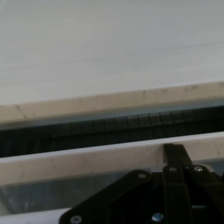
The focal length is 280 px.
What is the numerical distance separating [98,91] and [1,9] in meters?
0.24

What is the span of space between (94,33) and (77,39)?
0.02 metres

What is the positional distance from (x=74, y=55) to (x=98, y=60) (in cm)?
2.6

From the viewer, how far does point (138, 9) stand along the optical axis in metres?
0.34

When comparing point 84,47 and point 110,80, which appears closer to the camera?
point 110,80

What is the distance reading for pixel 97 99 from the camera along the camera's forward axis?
22.2cm

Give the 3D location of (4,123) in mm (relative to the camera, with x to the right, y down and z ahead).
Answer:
(-86, 9, 232)

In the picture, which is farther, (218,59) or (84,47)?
(84,47)

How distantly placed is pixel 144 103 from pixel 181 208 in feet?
0.43

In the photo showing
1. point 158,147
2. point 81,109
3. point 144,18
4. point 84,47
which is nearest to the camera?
point 158,147

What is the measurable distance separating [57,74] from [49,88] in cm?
2.0

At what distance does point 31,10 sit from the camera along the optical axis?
0.37 m

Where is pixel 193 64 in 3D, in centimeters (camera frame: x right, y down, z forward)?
(6.9, -4.0, 23.6)

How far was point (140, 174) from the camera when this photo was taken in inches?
5.31

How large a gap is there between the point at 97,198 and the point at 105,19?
0.834 feet

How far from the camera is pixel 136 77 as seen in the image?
231 mm

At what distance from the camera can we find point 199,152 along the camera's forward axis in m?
0.20

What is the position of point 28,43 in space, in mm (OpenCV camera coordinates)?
(-86, -71, 297)

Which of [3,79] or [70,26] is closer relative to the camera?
[3,79]

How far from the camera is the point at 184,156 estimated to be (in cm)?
15.6

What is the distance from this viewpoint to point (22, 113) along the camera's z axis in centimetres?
22.5

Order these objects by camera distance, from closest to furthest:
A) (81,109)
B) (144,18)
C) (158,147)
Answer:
(158,147) → (81,109) → (144,18)

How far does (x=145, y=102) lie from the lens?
0.23 metres
